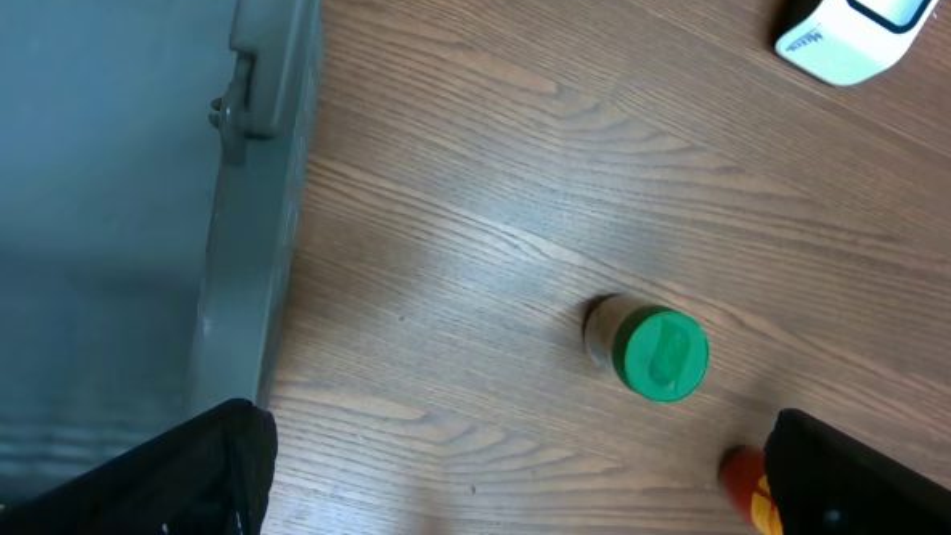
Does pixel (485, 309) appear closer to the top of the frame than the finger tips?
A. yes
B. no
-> A. yes
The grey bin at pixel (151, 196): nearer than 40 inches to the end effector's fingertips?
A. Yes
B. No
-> A. Yes
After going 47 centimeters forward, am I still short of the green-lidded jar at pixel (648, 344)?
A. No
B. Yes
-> A. No
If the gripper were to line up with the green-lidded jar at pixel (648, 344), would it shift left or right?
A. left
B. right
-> B. right
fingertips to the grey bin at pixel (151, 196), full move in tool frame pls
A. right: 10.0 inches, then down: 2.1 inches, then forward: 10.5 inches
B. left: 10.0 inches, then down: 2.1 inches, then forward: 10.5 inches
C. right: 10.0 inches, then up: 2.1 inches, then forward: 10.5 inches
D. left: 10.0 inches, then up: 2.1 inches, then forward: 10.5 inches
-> B. left: 10.0 inches, then down: 2.1 inches, then forward: 10.5 inches
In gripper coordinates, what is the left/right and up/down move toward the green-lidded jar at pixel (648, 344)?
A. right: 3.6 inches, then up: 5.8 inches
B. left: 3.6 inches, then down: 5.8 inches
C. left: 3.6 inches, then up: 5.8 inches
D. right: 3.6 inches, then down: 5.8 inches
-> D. right: 3.6 inches, then down: 5.8 inches
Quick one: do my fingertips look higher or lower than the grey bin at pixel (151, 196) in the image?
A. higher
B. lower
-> B. lower
